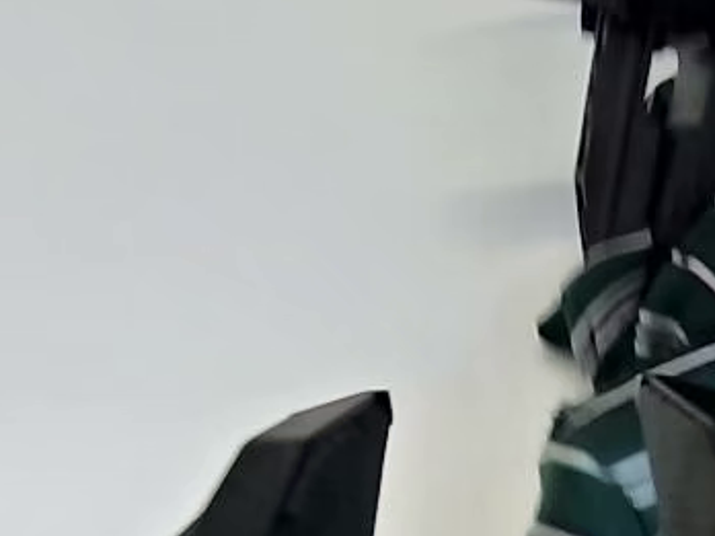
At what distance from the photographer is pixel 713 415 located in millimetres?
68

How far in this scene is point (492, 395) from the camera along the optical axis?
17.6 cm

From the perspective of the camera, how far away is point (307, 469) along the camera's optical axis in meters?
0.069

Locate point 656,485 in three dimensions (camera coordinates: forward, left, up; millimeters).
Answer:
(83, -44, -32)

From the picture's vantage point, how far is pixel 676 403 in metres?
0.076

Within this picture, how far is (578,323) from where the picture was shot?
0.163m

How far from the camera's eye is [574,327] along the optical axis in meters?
0.164

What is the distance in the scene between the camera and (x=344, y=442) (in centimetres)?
7.8

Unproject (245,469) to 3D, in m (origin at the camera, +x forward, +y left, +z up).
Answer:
(0.070, 0.013, -0.022)

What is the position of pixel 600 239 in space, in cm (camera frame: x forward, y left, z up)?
(16.3, -6.5, 0.8)

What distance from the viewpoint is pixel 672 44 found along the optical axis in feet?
0.508

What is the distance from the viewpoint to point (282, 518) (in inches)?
2.45
